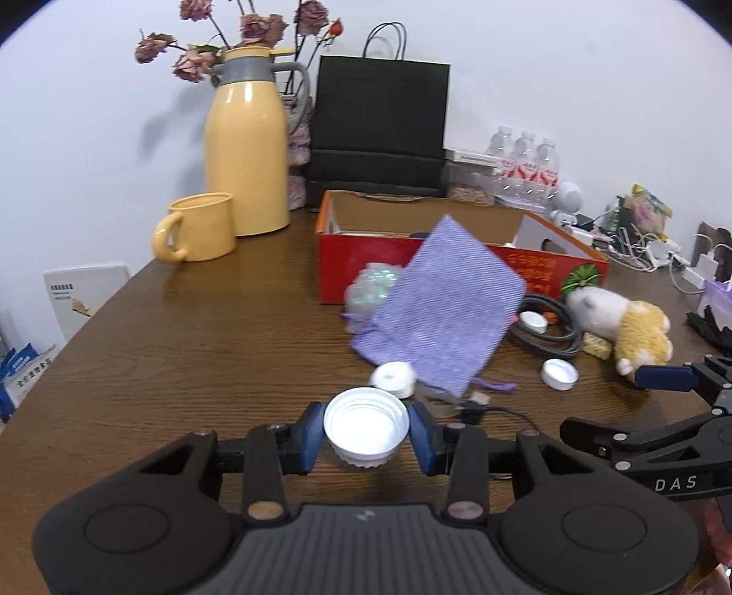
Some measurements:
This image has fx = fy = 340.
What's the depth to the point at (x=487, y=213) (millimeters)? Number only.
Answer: 501
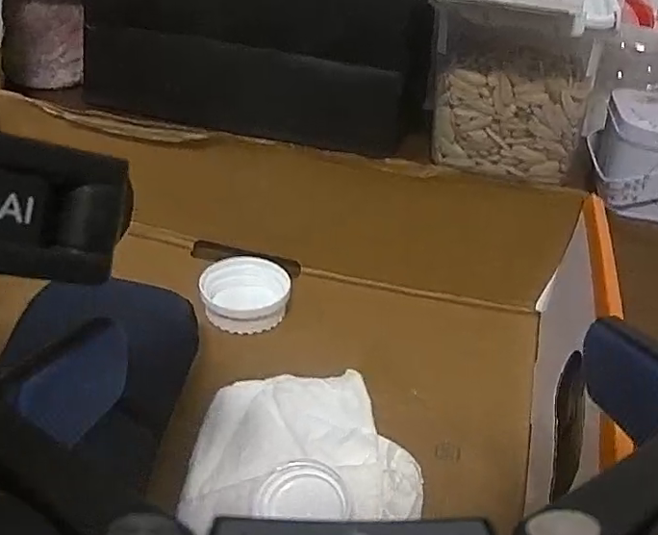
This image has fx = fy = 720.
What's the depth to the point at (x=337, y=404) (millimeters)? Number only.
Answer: 243
